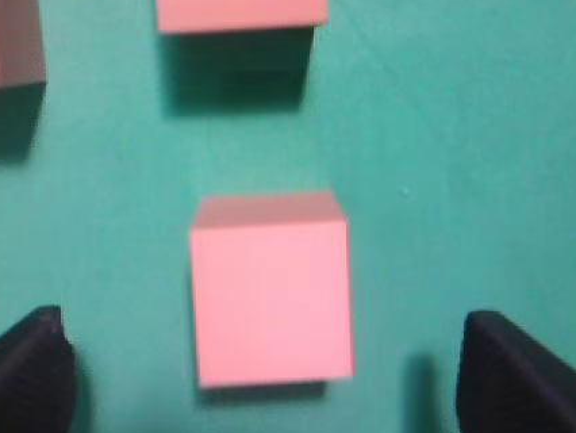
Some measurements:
Give the depth of pixel 58,283 relative to the camera.
Options: 15.6 centimeters | 33.6 centimeters
15.6 centimeters
distance camera pixel 494,56
Options: 31.5 centimeters | 21.7 centimeters | 15.0 centimeters
15.0 centimeters
Tell me the distance between pixel 317,410 and pixel 400,148.
Options: 1.4 centimeters | 6.7 centimeters | 3.1 centimeters | 0.6 centimeters
6.7 centimeters
From this vantage point, how far off is pixel 298,397?
Options: 29.7 centimeters | 16.6 centimeters
16.6 centimeters
Which one is closer to the lens, pixel 559,45 or pixel 234,333, in this image?
Options: pixel 234,333 | pixel 559,45
pixel 234,333
From the camera, how far is pixel 317,410?
Options: 7.8 centimeters | 36.1 centimeters | 3.6 centimeters | 16.7 centimeters
16.7 centimeters
I want to know how far pixel 400,148 is from the camera.
Options: 15.3 centimeters | 30.8 centimeters
15.3 centimeters
I'd like to know the distance between pixel 58,283 and pixel 494,56.
Options: 2.9 centimeters | 11.3 centimeters | 5.7 centimeters
11.3 centimeters
